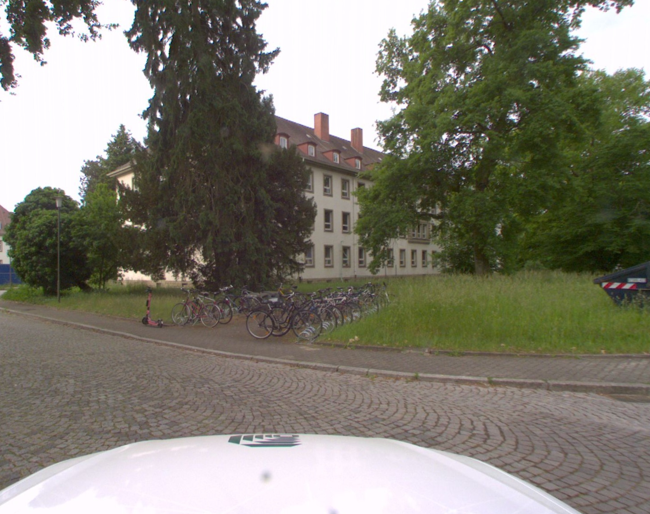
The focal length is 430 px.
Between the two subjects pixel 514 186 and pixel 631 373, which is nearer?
pixel 631 373

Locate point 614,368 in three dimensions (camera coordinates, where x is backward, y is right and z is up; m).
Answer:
(-7.59, 4.46, -1.75)

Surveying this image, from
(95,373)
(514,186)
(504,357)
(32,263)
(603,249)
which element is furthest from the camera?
(603,249)

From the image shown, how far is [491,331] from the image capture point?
30.4ft

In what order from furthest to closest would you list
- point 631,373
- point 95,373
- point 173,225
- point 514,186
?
point 514,186, point 173,225, point 631,373, point 95,373

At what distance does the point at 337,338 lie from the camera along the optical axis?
9.58 metres

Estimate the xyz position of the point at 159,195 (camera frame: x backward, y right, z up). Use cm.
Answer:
(-1874, -759, 278)

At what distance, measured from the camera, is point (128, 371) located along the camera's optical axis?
21.6ft

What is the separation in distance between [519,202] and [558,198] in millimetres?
2546

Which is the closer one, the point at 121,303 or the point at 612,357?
the point at 612,357

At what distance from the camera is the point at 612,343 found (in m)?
8.86

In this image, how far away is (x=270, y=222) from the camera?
23.2 metres

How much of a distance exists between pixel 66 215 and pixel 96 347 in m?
18.1

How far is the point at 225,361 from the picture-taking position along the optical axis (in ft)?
26.0

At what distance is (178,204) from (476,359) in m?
14.2

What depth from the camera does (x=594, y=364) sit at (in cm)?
781

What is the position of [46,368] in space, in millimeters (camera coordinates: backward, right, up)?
(-6629, -4749, -1869)

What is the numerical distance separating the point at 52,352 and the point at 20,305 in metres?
17.9

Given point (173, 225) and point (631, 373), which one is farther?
point (173, 225)

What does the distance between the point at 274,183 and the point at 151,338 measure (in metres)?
16.5

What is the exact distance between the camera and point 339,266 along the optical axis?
147 feet

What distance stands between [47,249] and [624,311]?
24.6 m

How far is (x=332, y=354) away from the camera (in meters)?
8.43
